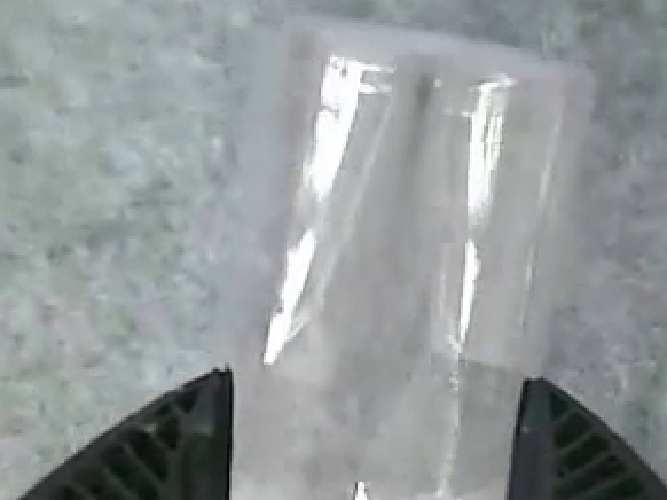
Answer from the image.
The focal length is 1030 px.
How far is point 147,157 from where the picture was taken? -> roughly 6.6 inches
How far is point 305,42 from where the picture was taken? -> roughly 6.5 inches
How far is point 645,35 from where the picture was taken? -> roughly 6.4 inches
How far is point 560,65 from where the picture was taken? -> roughly 6.3 inches
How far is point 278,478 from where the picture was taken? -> roughly 6.1 inches
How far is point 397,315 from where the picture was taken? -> roughly 6.0 inches
